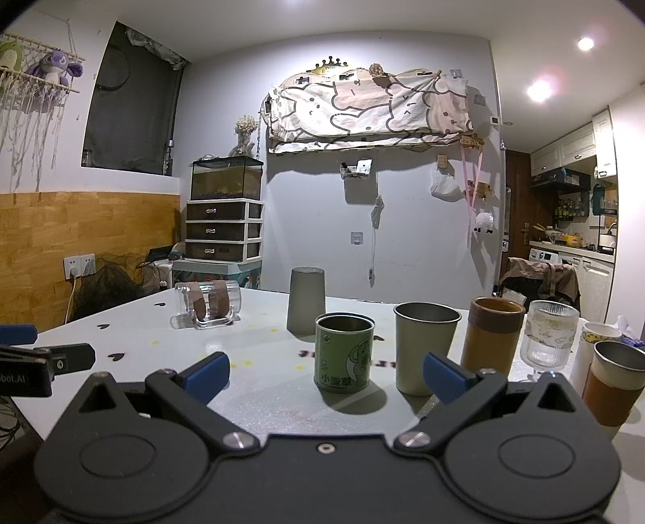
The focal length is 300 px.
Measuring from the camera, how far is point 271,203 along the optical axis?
4.812ft

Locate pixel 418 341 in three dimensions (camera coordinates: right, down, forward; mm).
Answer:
(103, 70, 331)

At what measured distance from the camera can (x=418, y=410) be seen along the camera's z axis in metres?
0.322

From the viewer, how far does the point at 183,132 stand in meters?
1.517

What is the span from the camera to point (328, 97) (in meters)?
1.276

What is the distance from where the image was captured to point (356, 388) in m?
0.363

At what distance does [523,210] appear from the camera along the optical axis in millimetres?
2970

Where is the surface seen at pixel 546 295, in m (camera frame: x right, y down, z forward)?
(1.032, 0.072, 1.160)

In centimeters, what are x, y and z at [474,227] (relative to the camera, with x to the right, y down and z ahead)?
(65.5, -23.8, 123.2)

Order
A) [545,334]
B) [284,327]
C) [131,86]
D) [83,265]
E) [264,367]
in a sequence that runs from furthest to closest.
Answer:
[131,86], [83,265], [284,327], [264,367], [545,334]

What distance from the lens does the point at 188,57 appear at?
1345 mm

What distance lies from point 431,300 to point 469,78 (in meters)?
1.127

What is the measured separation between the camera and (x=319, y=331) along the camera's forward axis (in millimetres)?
361

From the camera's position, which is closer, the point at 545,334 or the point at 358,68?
the point at 545,334

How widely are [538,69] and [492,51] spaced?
0.348 m

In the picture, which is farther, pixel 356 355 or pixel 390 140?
pixel 390 140

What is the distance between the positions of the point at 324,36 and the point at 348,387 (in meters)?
1.700

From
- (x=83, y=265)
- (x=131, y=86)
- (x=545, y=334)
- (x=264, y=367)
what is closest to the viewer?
(x=545, y=334)

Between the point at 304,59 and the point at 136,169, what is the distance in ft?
3.551

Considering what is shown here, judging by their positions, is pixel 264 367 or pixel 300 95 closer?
pixel 264 367

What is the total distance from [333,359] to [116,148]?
5.067 feet

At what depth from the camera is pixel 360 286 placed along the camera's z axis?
142.7 centimetres

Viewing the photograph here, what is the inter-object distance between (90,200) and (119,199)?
0.179 m
